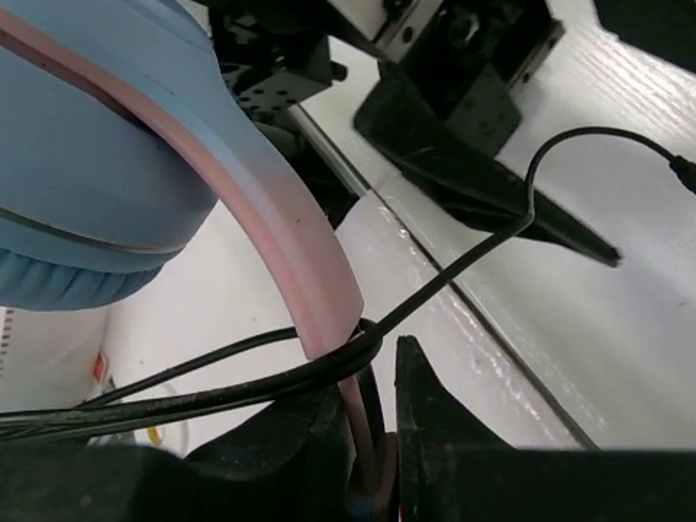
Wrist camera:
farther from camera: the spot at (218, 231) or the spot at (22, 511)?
the spot at (218, 231)
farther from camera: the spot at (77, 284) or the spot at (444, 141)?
the spot at (444, 141)
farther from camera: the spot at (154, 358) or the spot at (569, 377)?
the spot at (154, 358)
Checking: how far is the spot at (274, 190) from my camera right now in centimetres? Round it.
Roughly 10 centimeters.
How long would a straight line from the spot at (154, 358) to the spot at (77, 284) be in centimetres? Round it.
It's about 73 centimeters.
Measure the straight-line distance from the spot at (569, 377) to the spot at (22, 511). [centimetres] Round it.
Around 40 centimeters, point to point.
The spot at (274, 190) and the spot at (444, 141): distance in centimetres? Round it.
~13 centimeters
